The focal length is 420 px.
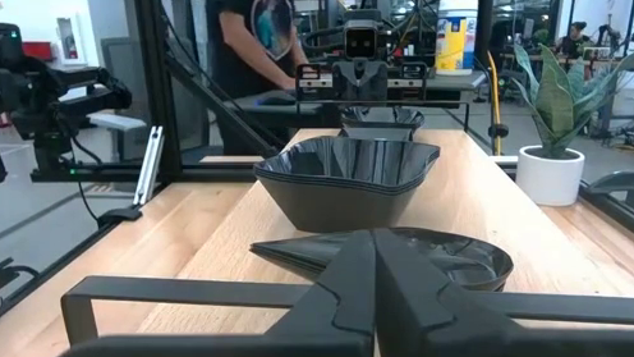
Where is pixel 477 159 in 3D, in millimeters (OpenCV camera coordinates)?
(143, -17, 363)

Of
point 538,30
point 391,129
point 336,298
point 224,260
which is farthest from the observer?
point 538,30

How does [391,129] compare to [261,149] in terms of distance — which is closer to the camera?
[391,129]

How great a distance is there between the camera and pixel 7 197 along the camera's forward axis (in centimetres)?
311.9

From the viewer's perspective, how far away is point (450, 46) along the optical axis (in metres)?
1.158

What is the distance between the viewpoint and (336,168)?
0.268 meters

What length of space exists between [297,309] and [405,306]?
0.019 metres

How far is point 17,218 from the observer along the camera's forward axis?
8.998 feet

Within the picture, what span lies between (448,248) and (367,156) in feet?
0.372

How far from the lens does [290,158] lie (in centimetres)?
25.4

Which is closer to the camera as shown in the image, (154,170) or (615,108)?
(154,170)

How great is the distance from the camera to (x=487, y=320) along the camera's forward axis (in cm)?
6.1

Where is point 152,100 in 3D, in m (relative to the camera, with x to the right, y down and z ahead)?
(-0.289, -0.138, 0.739)

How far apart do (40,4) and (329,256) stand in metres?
5.540

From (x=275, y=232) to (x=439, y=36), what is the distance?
1.105 meters

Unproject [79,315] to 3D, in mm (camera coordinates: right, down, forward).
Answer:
(-71, 41, 125)

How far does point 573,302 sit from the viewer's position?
0.110 meters

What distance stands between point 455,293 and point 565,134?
2.146ft

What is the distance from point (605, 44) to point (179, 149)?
16.260ft

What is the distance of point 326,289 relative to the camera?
0.071m

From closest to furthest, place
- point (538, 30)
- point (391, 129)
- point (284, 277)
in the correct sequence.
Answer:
point (284, 277) < point (391, 129) < point (538, 30)

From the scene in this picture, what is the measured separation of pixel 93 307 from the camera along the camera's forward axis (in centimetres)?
12.7

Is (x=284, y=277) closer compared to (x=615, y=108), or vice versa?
(x=284, y=277)
